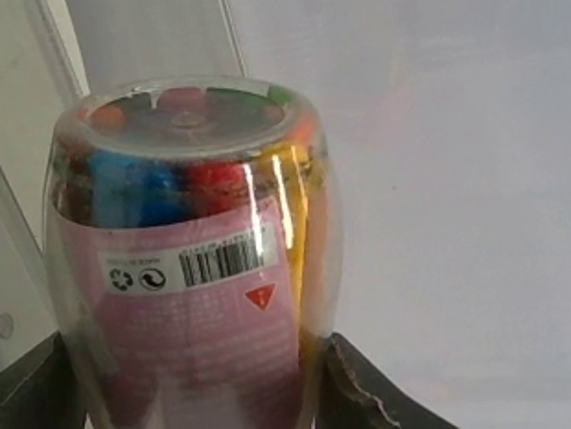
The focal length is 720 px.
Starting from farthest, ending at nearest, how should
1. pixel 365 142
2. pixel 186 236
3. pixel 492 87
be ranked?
pixel 365 142, pixel 492 87, pixel 186 236

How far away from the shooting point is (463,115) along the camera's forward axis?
1.367ft

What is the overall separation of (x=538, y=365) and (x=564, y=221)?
0.312ft

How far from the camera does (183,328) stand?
0.115 m

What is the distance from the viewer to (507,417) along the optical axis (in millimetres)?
471

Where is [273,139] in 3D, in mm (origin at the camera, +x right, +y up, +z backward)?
(-2, 12, -118)

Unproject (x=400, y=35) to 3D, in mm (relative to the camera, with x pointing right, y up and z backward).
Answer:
(63, 98, -412)

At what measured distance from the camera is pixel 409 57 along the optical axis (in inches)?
16.31

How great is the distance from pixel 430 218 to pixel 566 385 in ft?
0.448

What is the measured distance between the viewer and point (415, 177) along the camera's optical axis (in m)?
0.436

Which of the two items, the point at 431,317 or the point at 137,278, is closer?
the point at 137,278

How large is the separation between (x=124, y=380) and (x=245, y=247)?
0.031 m

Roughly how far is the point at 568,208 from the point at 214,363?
1.137 ft

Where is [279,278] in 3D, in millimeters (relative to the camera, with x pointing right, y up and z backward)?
(-1, -11, -118)

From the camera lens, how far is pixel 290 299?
121 mm

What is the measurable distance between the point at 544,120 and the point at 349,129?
107 mm

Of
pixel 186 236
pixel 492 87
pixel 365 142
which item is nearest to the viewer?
pixel 186 236

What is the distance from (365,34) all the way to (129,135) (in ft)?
1.046

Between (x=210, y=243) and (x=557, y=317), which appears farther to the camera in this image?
(x=557, y=317)

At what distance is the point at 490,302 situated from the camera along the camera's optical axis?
44.9 centimetres

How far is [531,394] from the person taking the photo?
1.515ft

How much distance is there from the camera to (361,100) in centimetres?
42.9

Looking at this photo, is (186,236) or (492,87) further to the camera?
(492,87)
